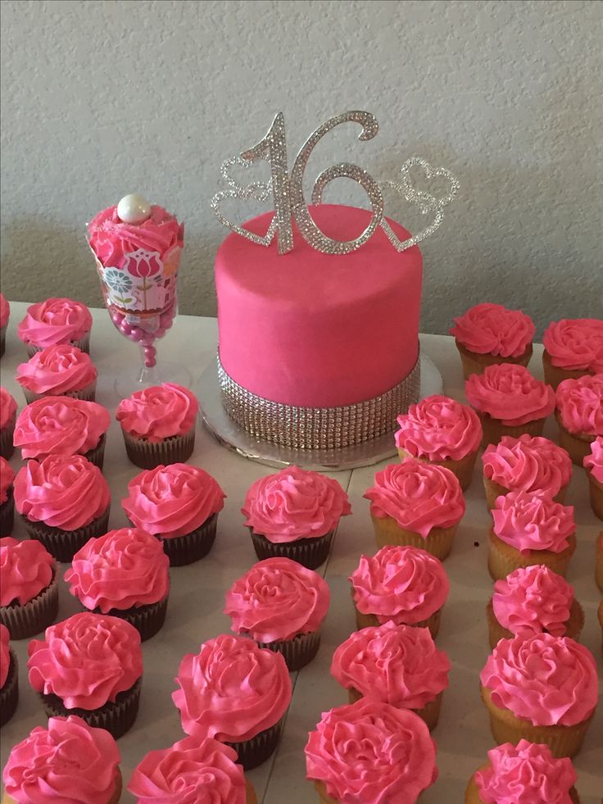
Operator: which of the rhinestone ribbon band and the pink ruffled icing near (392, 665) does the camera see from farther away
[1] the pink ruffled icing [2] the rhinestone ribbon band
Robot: 2
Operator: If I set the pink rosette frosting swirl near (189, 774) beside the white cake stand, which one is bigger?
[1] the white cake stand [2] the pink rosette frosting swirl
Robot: 1
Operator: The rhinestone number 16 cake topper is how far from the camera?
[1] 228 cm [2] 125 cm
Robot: 2
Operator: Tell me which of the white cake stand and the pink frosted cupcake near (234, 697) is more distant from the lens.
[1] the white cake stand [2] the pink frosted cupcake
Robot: 1
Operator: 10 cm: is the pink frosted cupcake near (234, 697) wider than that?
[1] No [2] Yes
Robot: 1
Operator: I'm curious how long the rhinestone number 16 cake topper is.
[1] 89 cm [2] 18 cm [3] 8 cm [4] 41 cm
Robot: 2
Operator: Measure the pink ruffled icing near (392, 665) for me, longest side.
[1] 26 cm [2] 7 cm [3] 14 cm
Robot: 2
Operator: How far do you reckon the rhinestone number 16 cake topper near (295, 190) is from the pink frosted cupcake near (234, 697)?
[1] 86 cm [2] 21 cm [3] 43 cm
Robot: 3
